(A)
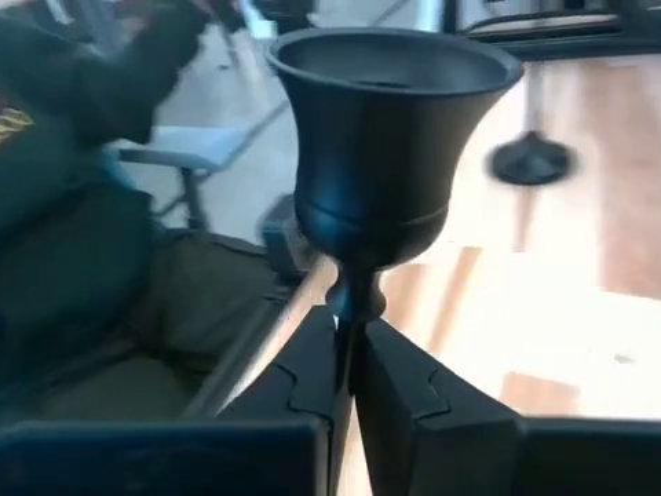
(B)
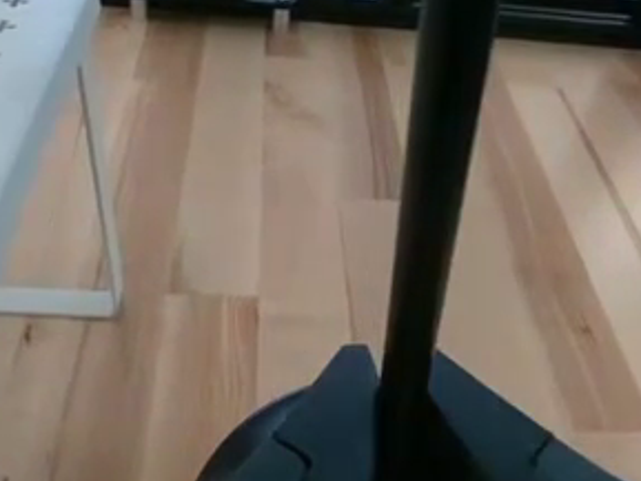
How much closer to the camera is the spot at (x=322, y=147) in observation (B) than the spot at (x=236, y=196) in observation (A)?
1.549 metres

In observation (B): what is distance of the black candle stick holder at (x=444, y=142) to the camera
about 0.067 metres

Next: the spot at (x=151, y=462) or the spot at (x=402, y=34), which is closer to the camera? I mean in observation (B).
the spot at (x=151, y=462)

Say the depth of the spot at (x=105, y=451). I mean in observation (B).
about 0.290 metres

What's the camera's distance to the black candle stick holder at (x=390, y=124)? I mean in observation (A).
about 0.067 metres

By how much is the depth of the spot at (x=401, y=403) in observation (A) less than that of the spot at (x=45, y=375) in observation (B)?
0.251 metres

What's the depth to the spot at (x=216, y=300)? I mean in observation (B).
about 0.358 metres

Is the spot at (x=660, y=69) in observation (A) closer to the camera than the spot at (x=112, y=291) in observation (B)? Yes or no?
no

